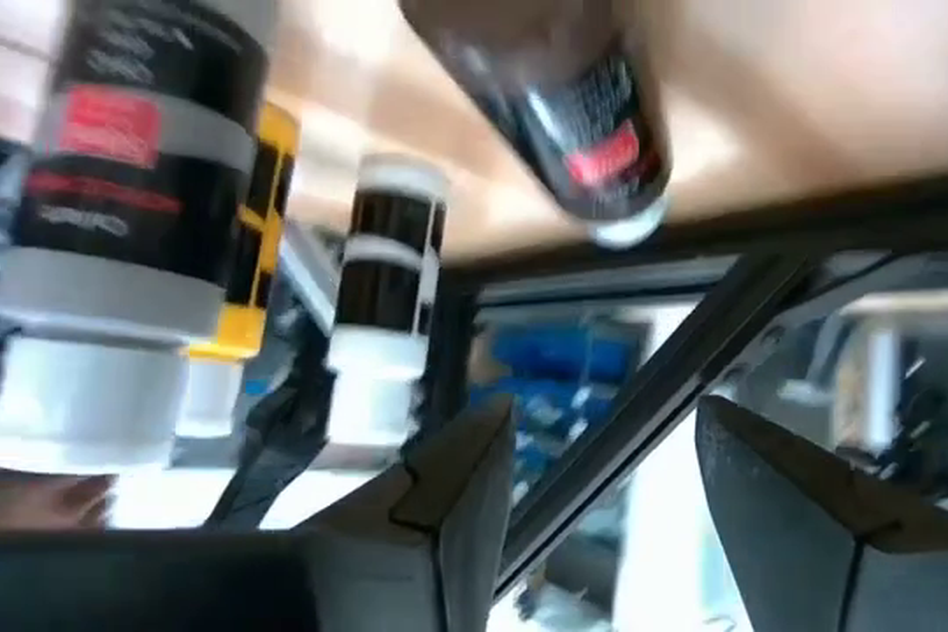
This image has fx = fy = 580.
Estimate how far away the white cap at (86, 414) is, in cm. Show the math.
Actual size: about 2.2 cm
Opposite edges: (82, 472), (93, 343)
Apparent size = sqrt((93 - 82)^2 + (472 - 343)^2) = 129 px
Depth = focal length * actual size / apparent size = 580 * 2.2 / 129 = 9.9 cm
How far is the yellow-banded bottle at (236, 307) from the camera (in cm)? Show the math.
Actual size: about 10.0 cm
Opposite edges: (197, 435), (294, 120)
Apparent size = sqrt((294 - 197)^2 + (435 - 120)^2) = 330 px
Depth = focal length * actual size / apparent size = 580 * 10.0 / 330 = 17.6 cm
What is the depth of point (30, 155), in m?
0.100
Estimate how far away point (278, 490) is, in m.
0.476
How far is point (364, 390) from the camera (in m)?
0.194
